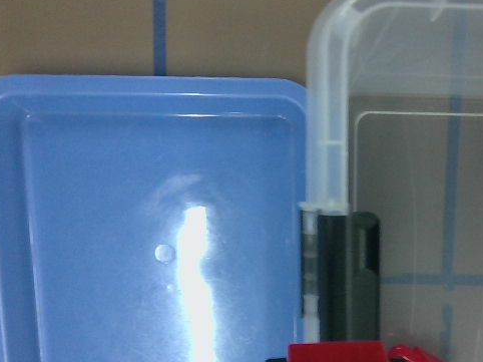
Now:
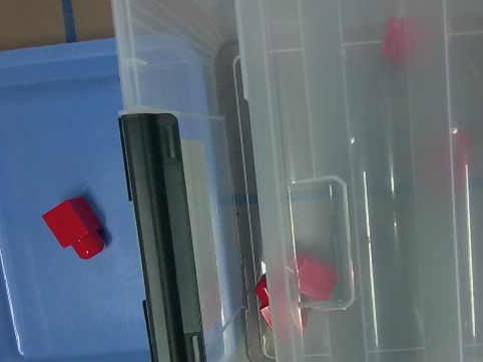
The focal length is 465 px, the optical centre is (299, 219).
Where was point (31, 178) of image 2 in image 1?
[87, 230]
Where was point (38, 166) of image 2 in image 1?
[98, 217]
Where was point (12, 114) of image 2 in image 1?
[73, 150]
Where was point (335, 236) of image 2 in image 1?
[445, 326]
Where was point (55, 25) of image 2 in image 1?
[142, 49]
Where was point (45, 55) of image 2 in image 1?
[133, 87]
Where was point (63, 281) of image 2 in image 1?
[112, 357]
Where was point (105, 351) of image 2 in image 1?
out of view
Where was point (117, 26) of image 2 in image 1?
[324, 95]
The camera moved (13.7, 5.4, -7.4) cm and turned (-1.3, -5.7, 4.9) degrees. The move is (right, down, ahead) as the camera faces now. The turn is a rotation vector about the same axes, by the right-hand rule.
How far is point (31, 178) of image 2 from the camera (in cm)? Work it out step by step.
Same point in image 1: (87, 230)
Lens distortion: small
With the camera's turn undone = (87, 230) rotated by (1.3, 5.7, -4.9) degrees = (142, 235)
Shift in x = 142 - 31 = 111 px
Pixels from centre = 142 - 299 = -157 px
Depth = (focal length × move right - pixels from centre × move ahead) / shift = (465 × 13.7 - (-157) × (-7.4)) / 111 = (6370.5 - 1161.8) / 111 = 5208.7 / 111 = 46.9 cm
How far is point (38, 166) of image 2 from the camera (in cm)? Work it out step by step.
Same point in image 1: (98, 217)
Lens distortion: small
With the camera's turn undone = (98, 217) rotated by (1.3, 5.7, -4.9) degrees = (151, 221)
Shift in x = 151 - 38 = 113 px
Pixels from centre = 151 - 299 = -148 px
Depth = (focal length × move right - pixels from centre × move ahead) / shift = (465 × 13.7 - (-148) × (-7.4)) / 113 = (6370.5 - 1095.2) / 113 = 5275.3 / 113 = 46.7 cm
